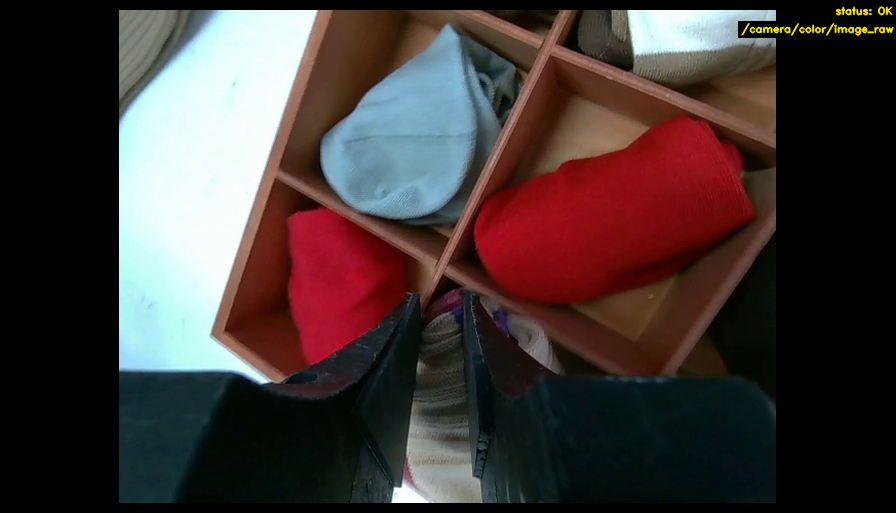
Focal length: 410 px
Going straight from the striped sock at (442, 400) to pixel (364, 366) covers 6.4 centimeters.
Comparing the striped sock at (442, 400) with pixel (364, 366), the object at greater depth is the striped sock at (442, 400).
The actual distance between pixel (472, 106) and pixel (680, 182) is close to 7.0 centimeters.
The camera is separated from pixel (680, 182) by 11.7 centimeters.
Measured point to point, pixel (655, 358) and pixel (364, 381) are 11.2 centimeters apart.
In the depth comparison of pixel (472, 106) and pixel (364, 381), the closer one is pixel (364, 381).
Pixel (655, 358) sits 14.3 centimeters from the camera.
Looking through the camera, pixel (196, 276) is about 24.7 centimeters away.
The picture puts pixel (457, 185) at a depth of 15.1 centimeters.
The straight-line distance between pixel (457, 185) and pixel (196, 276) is 19.2 centimeters.
